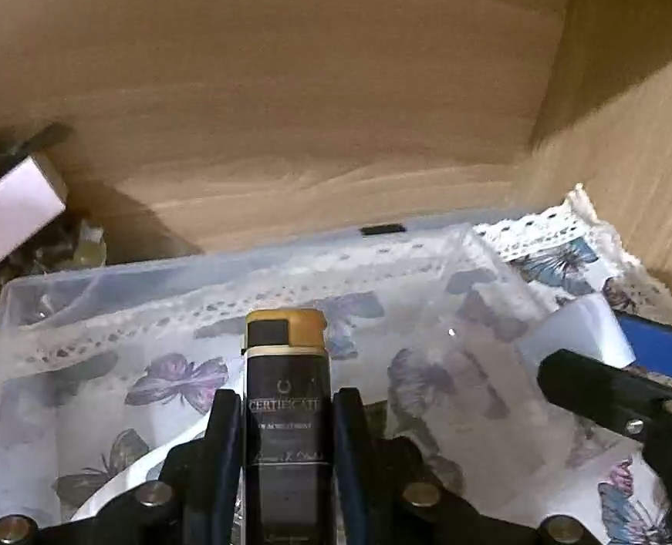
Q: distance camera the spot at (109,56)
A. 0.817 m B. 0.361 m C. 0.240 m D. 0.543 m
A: C
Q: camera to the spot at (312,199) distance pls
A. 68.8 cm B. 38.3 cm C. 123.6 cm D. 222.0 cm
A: B
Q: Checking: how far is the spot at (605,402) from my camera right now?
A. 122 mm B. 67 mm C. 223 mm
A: A
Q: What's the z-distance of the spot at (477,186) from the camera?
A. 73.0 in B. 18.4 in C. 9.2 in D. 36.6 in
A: B
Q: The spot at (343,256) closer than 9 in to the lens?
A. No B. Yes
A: A
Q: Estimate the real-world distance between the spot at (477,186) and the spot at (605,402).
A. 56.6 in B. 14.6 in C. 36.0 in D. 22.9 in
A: B
